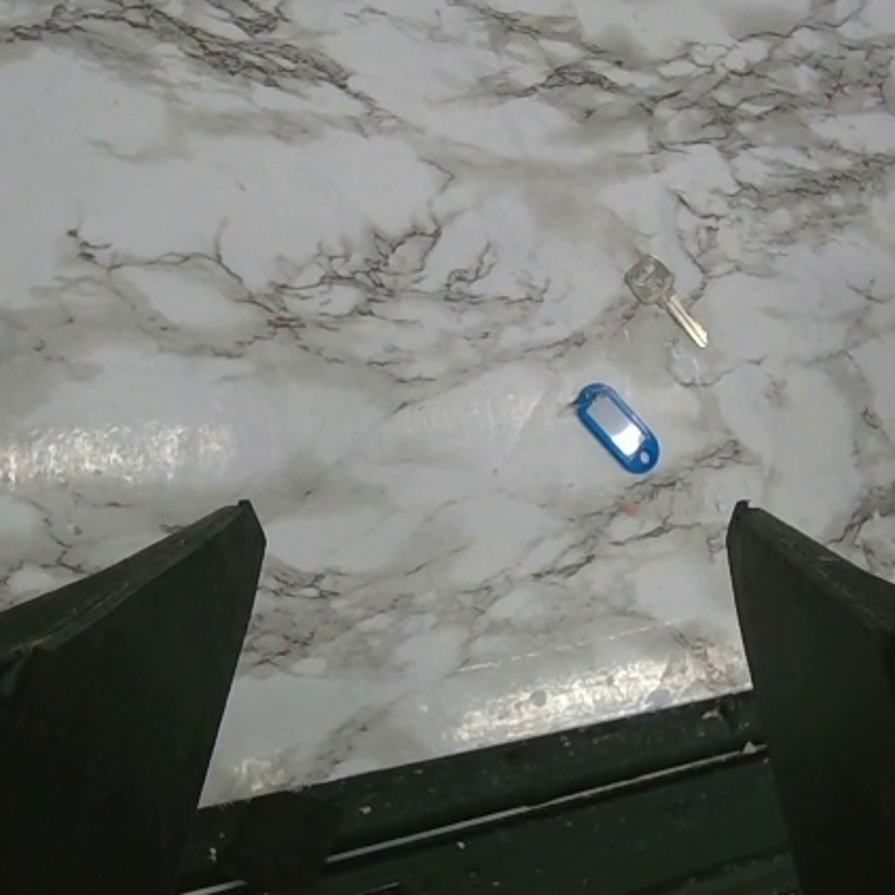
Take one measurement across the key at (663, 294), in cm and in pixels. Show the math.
True size ≈ 5.1 cm
Edges: (635, 266), (707, 338)
Size in pixels = √((707 − 635)² + (338 − 266)²) = 102 px
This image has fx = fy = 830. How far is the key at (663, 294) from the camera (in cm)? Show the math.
Distance = focal length × true size ÷ size in pixels = 830 × 5.1 ÷ 102 = 41.5 cm
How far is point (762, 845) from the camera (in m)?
0.378
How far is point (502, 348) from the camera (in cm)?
37.4
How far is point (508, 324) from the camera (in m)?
0.377
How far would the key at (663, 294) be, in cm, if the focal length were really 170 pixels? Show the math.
Distance = focal length × true size ÷ size in pixels = 170 × 5.1 ÷ 102 = 8.5 cm
